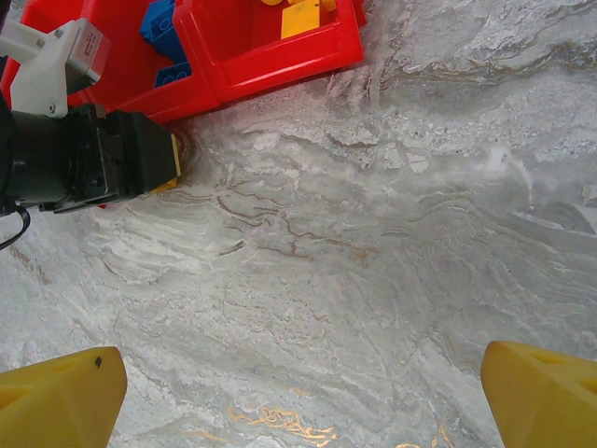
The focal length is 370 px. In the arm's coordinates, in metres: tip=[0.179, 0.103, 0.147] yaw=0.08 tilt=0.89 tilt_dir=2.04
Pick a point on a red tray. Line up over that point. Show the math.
Red tray: at (225, 70)
Spot straight below the gripper: (404, 360)
Gap right in the picture ~ -0.103 m
Gap up in the picture ~ 0.215 m
Picture right, in the arm's axes = (cos(yaw), sin(yaw)) = (cos(0.08), sin(0.08)) = (0.997, 0.080)
Picture up, in the arm's axes = (-sin(yaw), cos(yaw)) = (-0.080, 0.997)
Move = gap right * picture right + gap up * picture up = -0.103 * (0.997, 0.080) + 0.215 * (-0.080, 0.997) = (-0.120, 0.206) m
New position = tip + move = (0.179, 0.103) + (-0.120, 0.206) = (0.059, 0.309) m
Length of the move = sqrt((-0.120)**2 + 0.206**2) = 0.238 m
Lined up before moving (within 0.02 m)? 0.238 >= 0.02, so no
